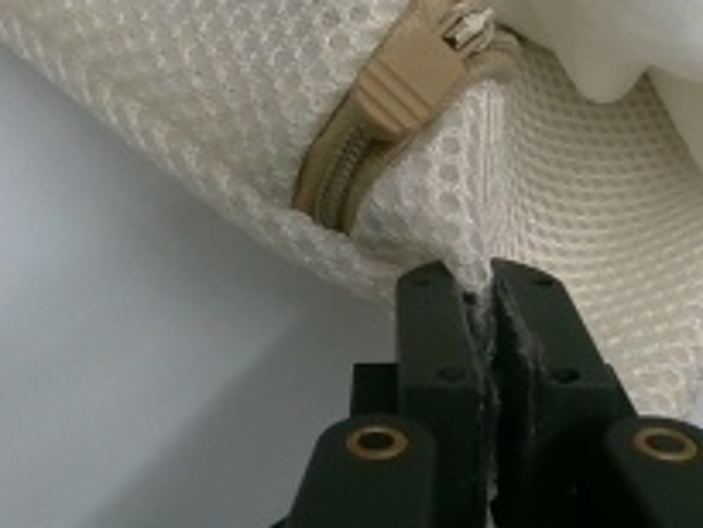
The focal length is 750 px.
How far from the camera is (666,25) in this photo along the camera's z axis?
13.8 cm

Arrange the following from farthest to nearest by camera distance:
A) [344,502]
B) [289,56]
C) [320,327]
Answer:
[320,327]
[289,56]
[344,502]

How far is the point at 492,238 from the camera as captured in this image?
113mm

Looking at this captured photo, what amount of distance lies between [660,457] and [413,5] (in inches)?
2.54

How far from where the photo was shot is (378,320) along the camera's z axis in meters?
0.14

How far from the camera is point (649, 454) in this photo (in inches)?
2.65

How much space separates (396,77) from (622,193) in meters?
0.09

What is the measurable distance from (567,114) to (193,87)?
0.09 metres

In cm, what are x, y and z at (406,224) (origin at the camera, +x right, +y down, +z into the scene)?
(0.8, -0.5, 10.4)

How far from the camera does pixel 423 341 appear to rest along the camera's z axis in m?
0.09

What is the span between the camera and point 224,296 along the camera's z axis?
0.15 metres

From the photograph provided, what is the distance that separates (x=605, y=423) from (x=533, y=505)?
0.038 ft

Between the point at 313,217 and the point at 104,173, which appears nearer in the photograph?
the point at 313,217

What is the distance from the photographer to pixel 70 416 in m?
0.13

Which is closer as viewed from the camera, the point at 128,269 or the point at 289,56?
the point at 289,56

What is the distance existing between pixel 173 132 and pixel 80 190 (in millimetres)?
41

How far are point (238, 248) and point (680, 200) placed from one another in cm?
9.9

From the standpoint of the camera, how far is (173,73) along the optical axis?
4.74 inches

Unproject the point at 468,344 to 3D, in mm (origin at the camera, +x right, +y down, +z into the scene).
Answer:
(13, 9, 84)

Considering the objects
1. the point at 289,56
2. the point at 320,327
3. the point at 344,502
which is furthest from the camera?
the point at 320,327

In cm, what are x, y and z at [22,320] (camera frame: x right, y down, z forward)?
(-5.9, 1.0, 14.0)

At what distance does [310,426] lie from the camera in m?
0.14
